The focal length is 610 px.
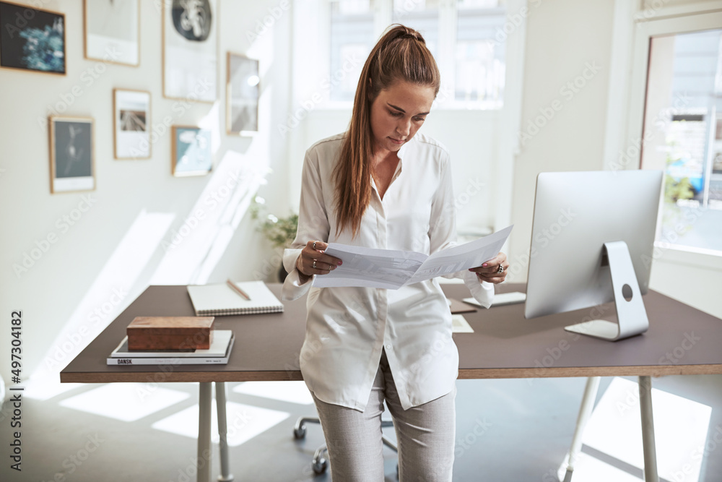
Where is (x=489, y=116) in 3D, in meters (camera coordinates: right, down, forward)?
(0.99, -0.96, 4.72)

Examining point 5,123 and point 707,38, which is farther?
point 707,38

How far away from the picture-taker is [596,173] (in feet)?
5.82

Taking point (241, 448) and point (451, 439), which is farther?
point (241, 448)

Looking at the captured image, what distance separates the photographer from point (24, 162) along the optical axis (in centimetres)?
297

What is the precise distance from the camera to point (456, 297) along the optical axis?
2154mm

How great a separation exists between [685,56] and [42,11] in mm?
3549

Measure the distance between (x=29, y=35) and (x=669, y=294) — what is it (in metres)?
3.84

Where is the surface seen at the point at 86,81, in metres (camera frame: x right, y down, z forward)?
(-1.46, -0.85, 3.24)

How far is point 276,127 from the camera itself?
16.6 ft

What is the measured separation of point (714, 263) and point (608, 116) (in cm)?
112

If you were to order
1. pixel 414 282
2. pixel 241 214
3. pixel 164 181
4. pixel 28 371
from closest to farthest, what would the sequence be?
pixel 414 282, pixel 28 371, pixel 164 181, pixel 241 214

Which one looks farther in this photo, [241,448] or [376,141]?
[241,448]

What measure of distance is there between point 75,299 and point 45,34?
137 cm

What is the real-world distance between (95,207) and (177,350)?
7.11 ft

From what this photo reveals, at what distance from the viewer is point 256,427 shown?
9.19ft

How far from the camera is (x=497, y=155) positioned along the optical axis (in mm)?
4711

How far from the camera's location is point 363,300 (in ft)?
4.91

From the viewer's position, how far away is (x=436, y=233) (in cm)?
160

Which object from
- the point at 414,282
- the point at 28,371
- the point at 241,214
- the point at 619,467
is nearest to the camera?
the point at 414,282

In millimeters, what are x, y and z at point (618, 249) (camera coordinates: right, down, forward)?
(775, 26, 1839)

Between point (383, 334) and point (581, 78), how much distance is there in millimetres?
3249

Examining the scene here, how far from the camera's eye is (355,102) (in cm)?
151
